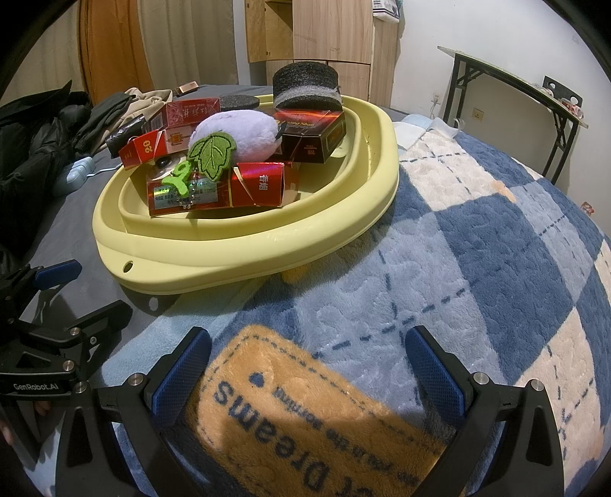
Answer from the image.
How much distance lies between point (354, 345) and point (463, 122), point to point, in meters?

approximately 1.987 m

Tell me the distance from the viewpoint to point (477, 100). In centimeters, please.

approximately 109.8 cm

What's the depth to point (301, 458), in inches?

approximately 2.9 in

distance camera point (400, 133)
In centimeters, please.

approximately 21.4 cm

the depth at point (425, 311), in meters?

approximately 0.112 m

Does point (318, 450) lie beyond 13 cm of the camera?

no

